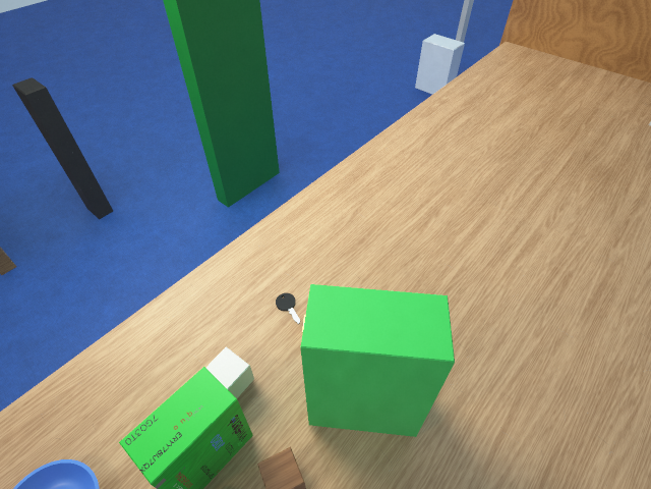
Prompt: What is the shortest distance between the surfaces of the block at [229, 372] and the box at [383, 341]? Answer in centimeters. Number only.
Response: 6.6

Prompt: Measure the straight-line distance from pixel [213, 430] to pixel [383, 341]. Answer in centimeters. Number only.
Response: 16.2

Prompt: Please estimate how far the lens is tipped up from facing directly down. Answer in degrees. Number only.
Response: 42

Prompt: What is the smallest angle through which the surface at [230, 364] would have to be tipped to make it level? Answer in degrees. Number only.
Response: 0

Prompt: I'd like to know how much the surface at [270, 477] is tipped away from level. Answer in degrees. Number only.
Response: 0

